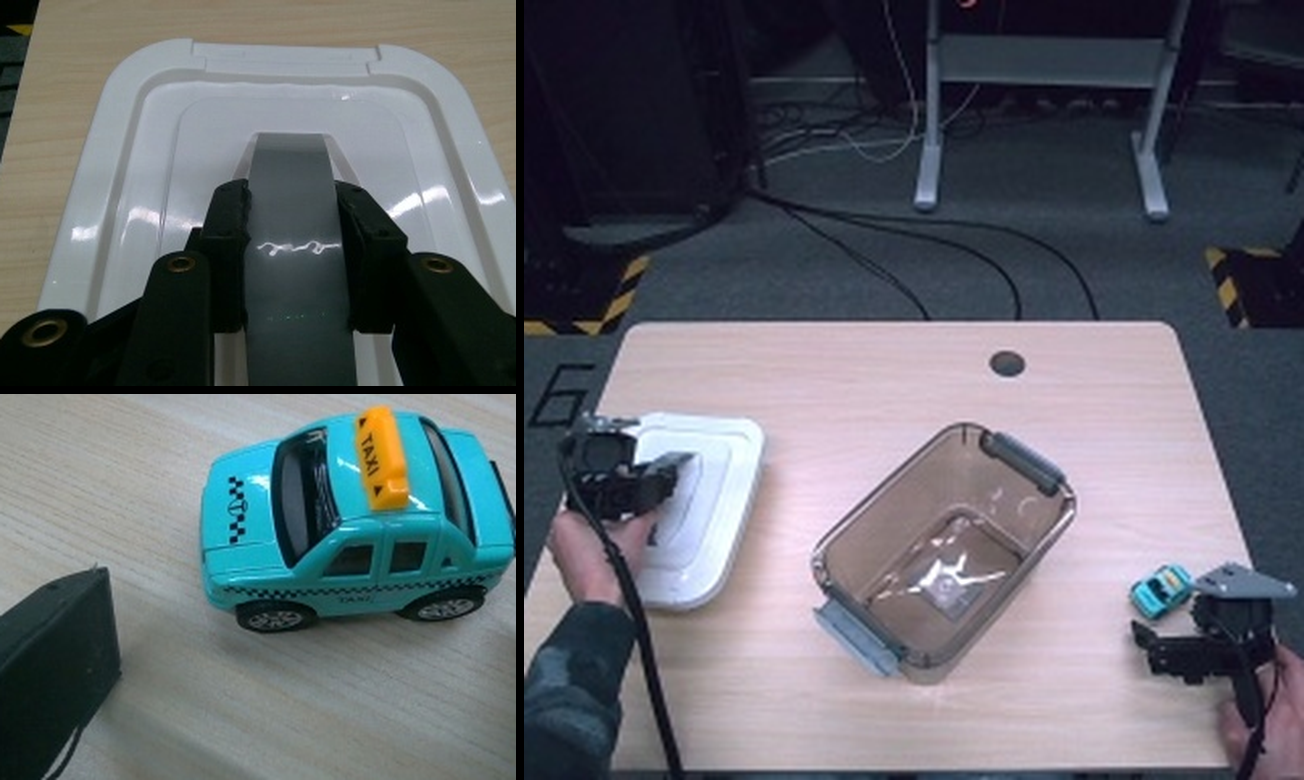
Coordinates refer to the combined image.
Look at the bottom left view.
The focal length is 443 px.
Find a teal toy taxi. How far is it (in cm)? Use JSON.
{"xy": [358, 528], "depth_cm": 7.7}
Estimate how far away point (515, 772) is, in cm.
8.7
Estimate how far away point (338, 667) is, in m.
0.097
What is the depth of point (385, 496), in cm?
7.4
